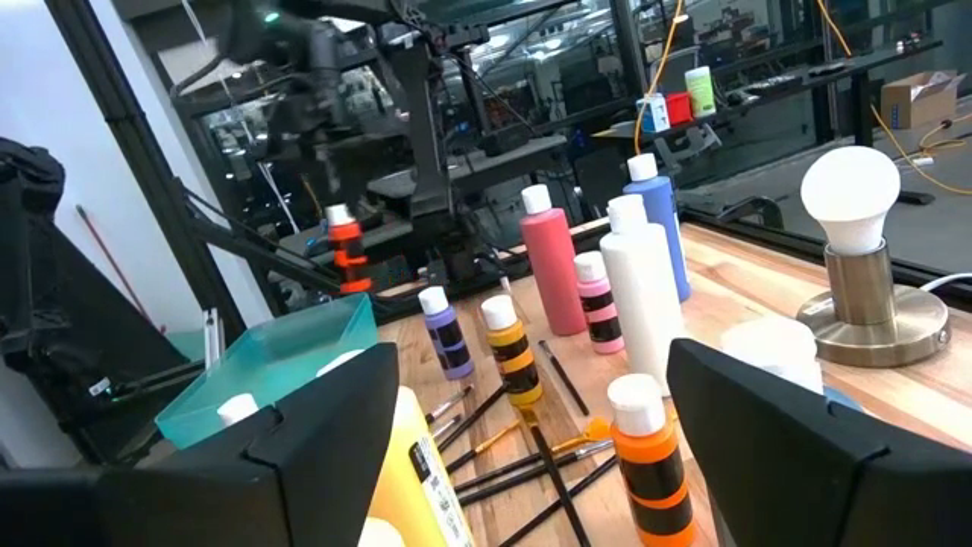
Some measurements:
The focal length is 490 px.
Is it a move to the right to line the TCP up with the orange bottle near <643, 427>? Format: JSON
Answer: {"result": true}
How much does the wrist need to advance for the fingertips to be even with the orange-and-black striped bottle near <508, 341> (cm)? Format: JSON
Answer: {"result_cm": 27.7}
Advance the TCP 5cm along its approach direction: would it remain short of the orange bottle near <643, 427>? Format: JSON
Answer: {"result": true}
